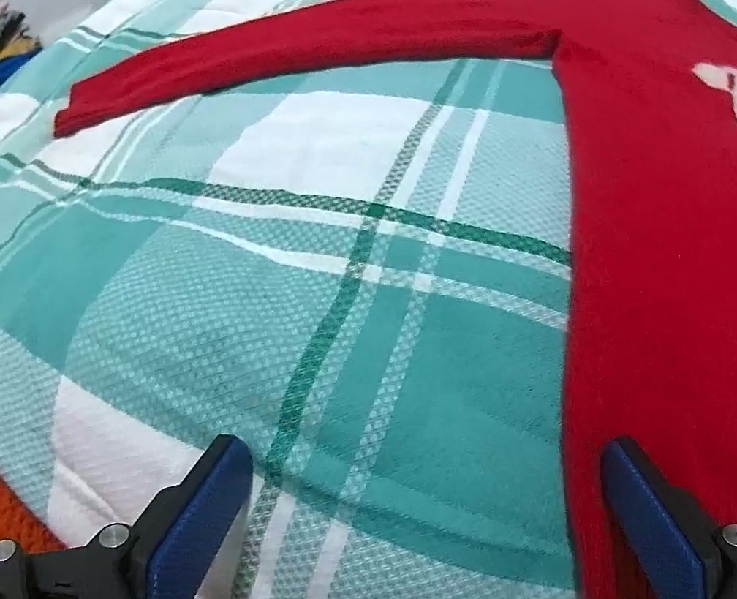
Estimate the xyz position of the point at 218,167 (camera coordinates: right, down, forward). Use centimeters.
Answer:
(-6.5, -5.6, 17.9)

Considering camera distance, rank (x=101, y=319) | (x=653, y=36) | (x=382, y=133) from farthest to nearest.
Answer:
(x=653, y=36) → (x=382, y=133) → (x=101, y=319)

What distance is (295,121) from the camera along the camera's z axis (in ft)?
0.629

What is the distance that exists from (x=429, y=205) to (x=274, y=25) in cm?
21.5

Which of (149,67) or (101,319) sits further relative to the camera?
(149,67)

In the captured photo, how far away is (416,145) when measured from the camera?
170 mm

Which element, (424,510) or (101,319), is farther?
(101,319)

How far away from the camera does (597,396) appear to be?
0.344ft

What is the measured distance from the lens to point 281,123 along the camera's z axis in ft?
0.633

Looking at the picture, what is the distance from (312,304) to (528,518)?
0.271 feet

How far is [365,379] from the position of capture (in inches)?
4.58

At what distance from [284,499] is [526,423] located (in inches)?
2.55

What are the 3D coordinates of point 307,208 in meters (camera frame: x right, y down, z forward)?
(-0.022, -0.032, 0.154)

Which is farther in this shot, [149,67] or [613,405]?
[149,67]

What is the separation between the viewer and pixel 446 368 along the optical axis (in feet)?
0.381

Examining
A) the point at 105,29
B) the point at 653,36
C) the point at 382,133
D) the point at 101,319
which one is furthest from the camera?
the point at 105,29

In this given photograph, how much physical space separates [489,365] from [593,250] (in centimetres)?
5.2

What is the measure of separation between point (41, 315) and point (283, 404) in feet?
0.332

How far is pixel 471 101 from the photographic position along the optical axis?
189 mm

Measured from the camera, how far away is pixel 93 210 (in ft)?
0.571

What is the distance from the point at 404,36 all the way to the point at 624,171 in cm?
15.4

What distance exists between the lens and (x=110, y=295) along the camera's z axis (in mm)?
134

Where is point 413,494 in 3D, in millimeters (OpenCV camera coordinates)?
(10, 47, 102)
